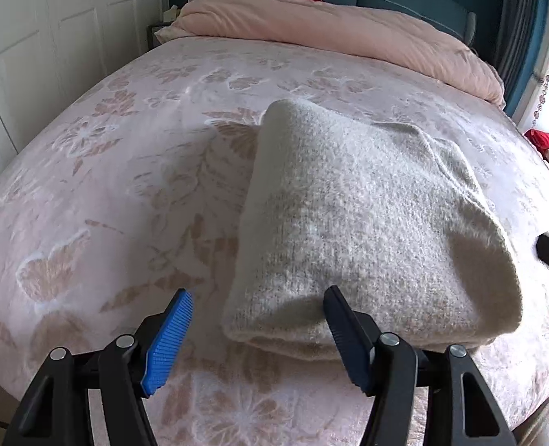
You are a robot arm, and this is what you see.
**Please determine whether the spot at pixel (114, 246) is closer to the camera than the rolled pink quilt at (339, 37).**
yes

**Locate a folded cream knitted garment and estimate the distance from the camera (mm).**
(363, 228), 141mm

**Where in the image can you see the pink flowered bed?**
(102, 187)

